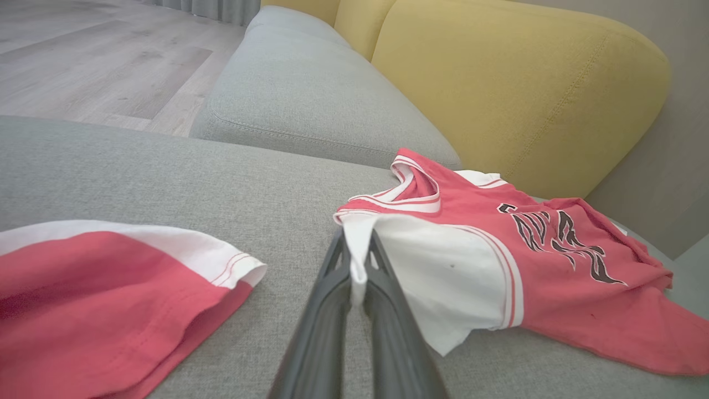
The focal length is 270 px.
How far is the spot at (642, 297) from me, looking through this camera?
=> 25.5 cm
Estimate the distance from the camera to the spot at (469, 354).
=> 17.0 cm
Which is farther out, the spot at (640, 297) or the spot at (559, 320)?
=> the spot at (640, 297)
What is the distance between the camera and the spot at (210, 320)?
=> 13.8 cm
